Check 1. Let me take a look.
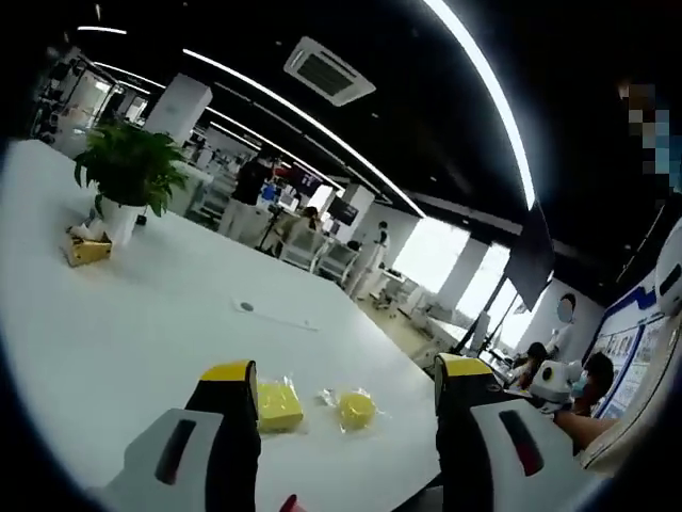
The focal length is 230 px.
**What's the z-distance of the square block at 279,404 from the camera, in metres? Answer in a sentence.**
The distance from the camera to the square block at 279,404 is 0.3 m.

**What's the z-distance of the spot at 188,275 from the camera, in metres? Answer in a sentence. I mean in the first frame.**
The photo places the spot at 188,275 at a depth of 0.5 m.

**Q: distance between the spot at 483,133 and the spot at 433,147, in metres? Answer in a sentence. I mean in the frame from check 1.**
Measured in 3D, the distance from the spot at 483,133 to the spot at 433,147 is 1.0 m.

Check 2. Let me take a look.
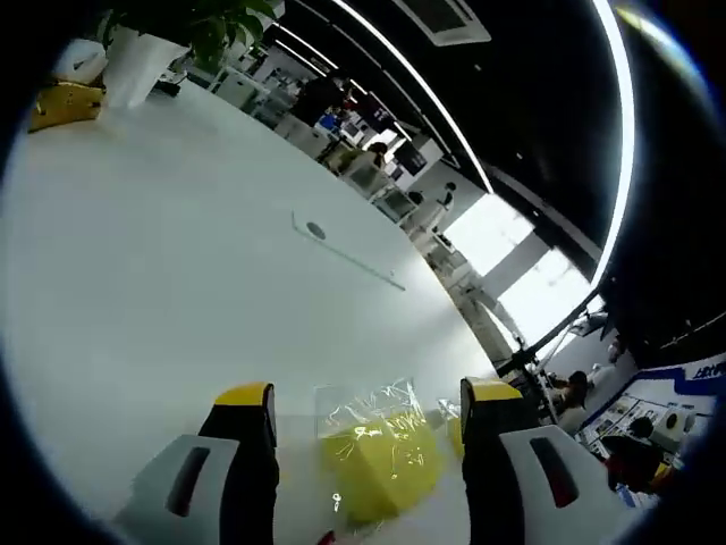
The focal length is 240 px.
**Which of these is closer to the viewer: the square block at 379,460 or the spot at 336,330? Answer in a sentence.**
When the square block at 379,460 and the spot at 336,330 are compared by distance to the camera, the closer is the square block at 379,460.

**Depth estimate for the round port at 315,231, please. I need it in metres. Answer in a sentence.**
The round port at 315,231 is at a depth of 0.4 m.

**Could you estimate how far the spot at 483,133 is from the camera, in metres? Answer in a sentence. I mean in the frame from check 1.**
Looking through the camera, the spot at 483,133 is about 2.0 m away.

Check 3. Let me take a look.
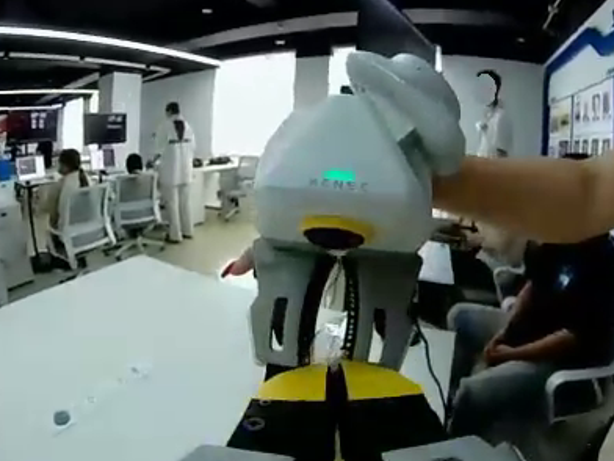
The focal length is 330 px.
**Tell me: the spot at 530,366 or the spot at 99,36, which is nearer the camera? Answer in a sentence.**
From the camera's viewpoint, the closer of the spot at 530,366 and the spot at 99,36 is the spot at 530,366.

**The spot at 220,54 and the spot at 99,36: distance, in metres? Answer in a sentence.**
The direct distance between the spot at 220,54 and the spot at 99,36 works out to 2.5 m.

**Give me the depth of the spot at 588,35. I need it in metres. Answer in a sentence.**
The depth at the spot at 588,35 is 1.7 m.

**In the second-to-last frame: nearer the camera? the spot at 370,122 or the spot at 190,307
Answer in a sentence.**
Between the spot at 370,122 and the spot at 190,307, the one more in the foreground is the spot at 190,307.

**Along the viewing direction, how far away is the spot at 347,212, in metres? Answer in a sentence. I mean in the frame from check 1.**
The camera is separated from the spot at 347,212 by 4.1 m.

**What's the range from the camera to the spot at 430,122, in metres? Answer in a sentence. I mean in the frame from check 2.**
As far as I can tell, the spot at 430,122 is 5.1 m from the camera.

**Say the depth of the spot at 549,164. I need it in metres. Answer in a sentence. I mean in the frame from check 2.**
The spot at 549,164 sits 2.6 m from the camera.

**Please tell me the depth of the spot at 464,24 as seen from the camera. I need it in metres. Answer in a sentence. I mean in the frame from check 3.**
In camera coordinates, the spot at 464,24 has a depth of 3.0 m.

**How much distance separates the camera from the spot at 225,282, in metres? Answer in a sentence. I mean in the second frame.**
Relative to the camera, the spot at 225,282 sits at a depth of 0.2 m.

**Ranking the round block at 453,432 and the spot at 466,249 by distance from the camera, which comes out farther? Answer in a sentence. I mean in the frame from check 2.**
Between the round block at 453,432 and the spot at 466,249, the greater distance from the camera belongs to the spot at 466,249.

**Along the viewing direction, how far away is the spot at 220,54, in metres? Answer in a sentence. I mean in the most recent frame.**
Relative to the camera, the spot at 220,54 sits at a depth of 5.3 m.

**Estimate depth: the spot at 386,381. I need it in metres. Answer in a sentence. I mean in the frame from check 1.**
The camera sees the spot at 386,381 at a depth of 0.6 m.

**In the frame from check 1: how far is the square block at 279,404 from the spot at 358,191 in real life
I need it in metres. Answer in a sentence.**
The real-world distance between the spot at 358,191 and the square block at 279,404 is approximately 6.5 m.

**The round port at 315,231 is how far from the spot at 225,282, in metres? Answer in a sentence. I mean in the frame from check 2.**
The actual distance between the spot at 225,282 and the round port at 315,231 is close to 0.2 m.

